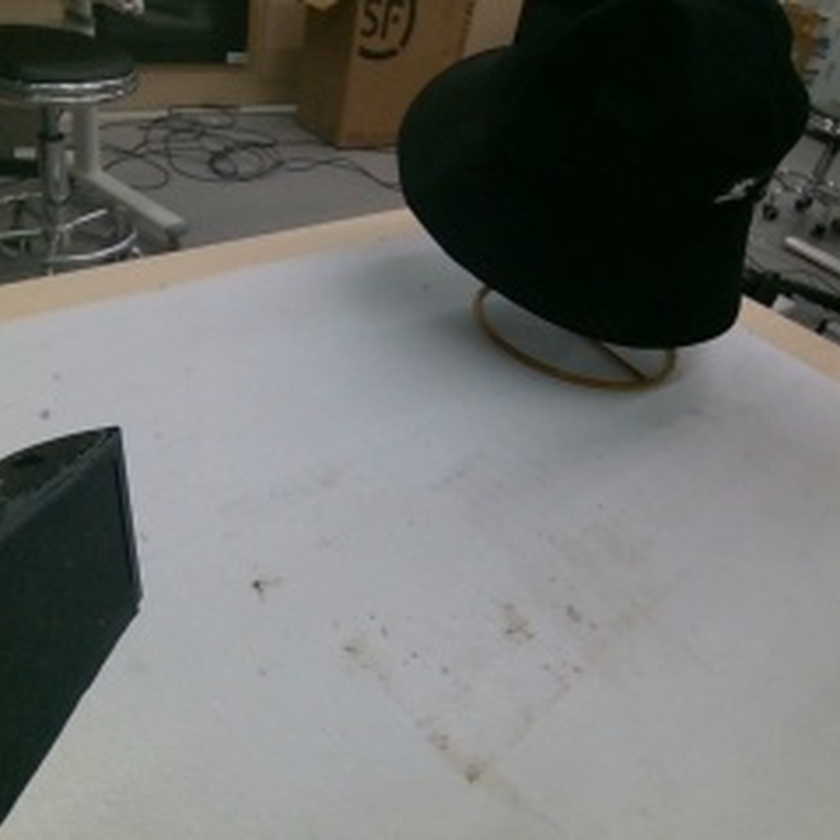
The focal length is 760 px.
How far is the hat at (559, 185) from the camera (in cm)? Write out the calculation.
Physical span ≈ 23.1 cm
Opposite edges: (400, 185), (764, 185)
Span in the image = 764 − 400 = 364 px
Depth = focal length × physical span / span in the image = 760 × 23.1 / 364 = 48.2 cm
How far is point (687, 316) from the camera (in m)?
0.49
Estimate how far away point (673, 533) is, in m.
0.42
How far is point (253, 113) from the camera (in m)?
2.90
